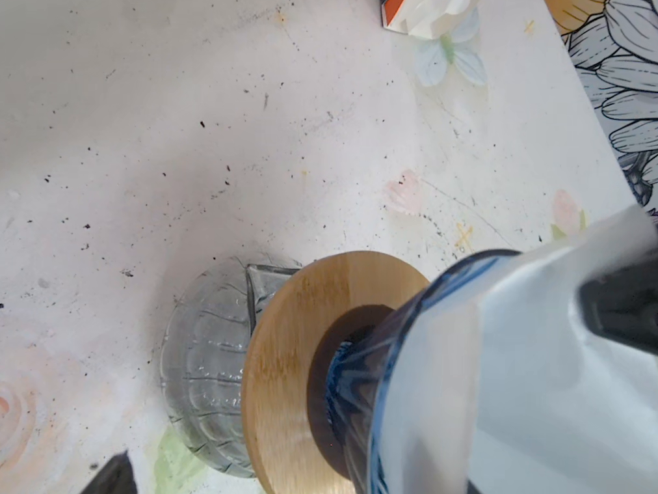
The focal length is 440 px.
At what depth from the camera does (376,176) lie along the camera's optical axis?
1.069 ft

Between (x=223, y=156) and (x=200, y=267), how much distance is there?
6.5 centimetres

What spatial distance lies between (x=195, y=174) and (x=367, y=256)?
0.128m

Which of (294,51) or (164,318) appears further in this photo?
(294,51)

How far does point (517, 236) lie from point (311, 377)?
0.305m

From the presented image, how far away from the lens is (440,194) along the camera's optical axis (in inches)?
14.17

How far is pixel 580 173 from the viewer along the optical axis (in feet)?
1.538

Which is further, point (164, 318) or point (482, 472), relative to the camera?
point (164, 318)

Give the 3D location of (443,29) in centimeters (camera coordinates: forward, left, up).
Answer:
(36.2, -9.0, 16.6)

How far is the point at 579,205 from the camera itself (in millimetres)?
461

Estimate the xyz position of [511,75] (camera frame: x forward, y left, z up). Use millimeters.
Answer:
(427, -168, 152)

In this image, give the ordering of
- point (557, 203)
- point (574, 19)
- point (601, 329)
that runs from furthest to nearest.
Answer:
point (574, 19), point (557, 203), point (601, 329)

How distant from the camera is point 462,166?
37.7cm

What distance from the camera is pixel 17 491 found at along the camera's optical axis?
0.191 m

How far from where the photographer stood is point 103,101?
22.7 cm

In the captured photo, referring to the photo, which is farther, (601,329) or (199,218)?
(199,218)

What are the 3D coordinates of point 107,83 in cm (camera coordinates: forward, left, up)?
(23.0, 12.4, 8.5)

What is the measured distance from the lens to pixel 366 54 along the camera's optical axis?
0.334 m

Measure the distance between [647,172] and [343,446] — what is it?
58.2cm

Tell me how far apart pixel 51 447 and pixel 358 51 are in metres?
0.304

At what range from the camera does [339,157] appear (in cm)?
31.0

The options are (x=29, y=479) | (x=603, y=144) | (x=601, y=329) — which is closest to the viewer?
(x=601, y=329)
